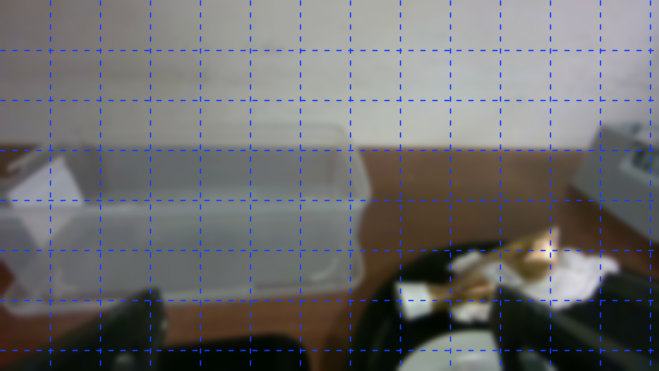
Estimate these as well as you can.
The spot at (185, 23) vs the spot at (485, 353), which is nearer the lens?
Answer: The spot at (485, 353)
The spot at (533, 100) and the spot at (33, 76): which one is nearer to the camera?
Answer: The spot at (33, 76)
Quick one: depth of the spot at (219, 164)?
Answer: About 17 inches
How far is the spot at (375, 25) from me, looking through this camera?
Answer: About 21 inches
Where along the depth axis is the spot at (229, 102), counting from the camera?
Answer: About 23 inches
